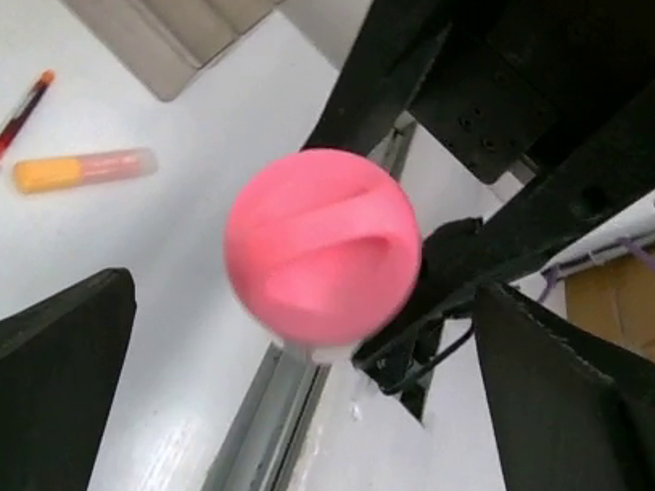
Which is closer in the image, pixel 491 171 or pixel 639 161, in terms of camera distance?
pixel 639 161

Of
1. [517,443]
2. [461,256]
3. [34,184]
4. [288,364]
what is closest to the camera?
[517,443]

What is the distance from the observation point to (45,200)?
1.552 feet

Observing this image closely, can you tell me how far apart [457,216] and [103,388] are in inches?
29.03

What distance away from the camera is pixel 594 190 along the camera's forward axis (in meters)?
0.154

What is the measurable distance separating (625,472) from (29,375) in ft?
0.284

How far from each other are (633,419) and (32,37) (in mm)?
559

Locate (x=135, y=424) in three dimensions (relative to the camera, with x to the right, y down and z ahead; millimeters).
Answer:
(-137, 128, 457)

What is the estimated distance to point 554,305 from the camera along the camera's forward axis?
2.956 feet

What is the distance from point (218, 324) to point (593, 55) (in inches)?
16.84

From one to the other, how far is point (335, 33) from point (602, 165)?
71.1 cm

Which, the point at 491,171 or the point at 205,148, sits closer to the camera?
the point at 491,171

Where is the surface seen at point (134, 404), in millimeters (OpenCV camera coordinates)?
(-140, 115, 462)

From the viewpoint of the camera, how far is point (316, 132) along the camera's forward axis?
18.0 cm

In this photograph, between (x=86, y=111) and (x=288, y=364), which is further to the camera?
(x=288, y=364)

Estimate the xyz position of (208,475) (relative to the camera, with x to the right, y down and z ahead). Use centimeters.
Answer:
(-8.9, 17.2, 48.0)

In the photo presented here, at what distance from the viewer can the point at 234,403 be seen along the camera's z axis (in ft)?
1.697

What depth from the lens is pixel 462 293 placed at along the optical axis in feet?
0.584

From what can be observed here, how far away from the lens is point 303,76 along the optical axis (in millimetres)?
740

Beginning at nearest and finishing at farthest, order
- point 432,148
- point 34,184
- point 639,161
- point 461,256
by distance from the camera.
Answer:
point 639,161, point 461,256, point 34,184, point 432,148

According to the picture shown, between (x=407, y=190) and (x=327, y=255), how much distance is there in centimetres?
65.6

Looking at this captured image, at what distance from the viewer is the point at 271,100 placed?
2.246 feet

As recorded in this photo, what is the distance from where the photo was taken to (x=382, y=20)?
16.3cm
